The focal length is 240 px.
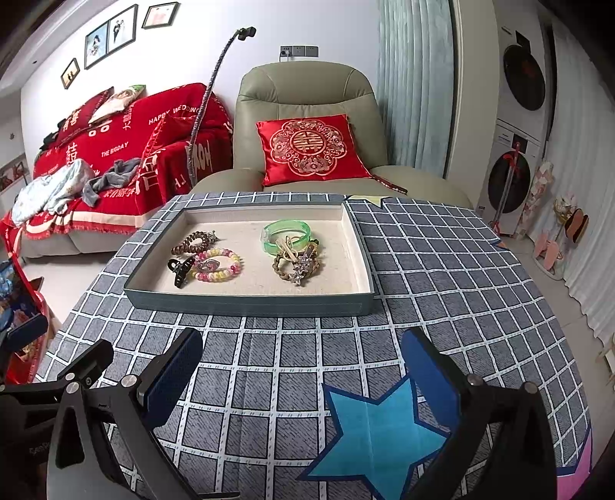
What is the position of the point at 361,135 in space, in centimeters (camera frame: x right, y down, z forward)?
(29.2, -61.9, 100.5)

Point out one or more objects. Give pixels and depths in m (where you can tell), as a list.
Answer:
- green bangle (285,227)
- brown coil hair tie (191,244)
- blue star (376,431): 0.149 m
- grey tray (250,304): 0.230 m

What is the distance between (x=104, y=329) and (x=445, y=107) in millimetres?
1254

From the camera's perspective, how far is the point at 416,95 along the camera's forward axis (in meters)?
0.803

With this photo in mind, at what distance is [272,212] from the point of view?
39.3cm

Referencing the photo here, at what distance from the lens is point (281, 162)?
841mm

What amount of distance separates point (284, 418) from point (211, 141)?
52.91 inches

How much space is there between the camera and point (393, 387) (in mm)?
179

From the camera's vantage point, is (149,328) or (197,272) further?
(197,272)

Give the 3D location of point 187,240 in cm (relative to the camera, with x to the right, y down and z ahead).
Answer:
(-17.4, -3.4, 33.3)

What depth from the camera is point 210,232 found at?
0.377 metres

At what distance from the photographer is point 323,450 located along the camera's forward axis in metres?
0.139

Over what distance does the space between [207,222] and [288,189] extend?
0.453 metres

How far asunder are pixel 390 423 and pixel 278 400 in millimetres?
97

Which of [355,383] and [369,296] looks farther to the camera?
[369,296]

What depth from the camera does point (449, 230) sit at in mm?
388

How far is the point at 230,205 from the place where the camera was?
388 mm

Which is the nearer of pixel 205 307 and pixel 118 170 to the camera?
pixel 205 307
